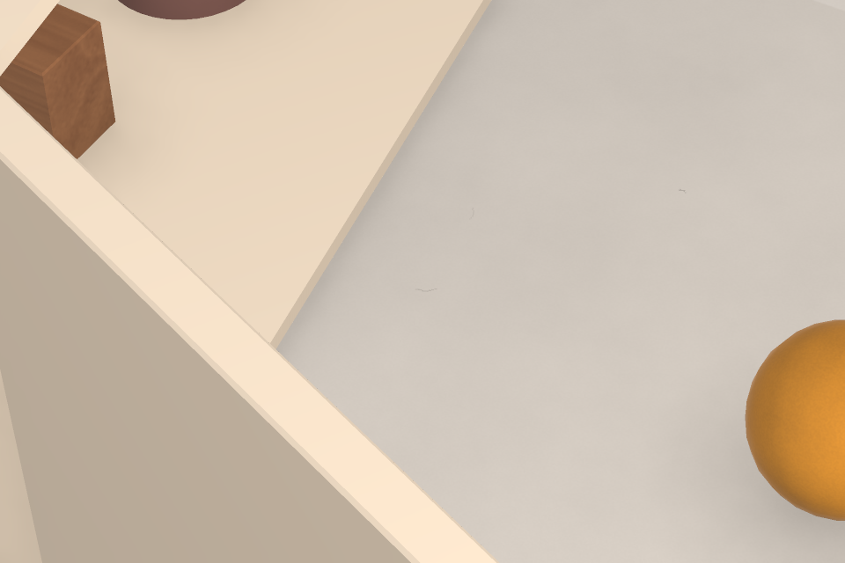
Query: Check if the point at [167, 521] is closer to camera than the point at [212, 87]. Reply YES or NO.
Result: YES
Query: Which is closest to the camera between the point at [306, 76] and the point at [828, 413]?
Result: point at [828, 413]
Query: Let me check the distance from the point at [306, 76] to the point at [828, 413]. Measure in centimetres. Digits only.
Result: 27.5
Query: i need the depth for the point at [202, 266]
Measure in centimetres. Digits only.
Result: 92.0
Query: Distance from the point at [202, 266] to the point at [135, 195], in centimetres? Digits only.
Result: 4.5
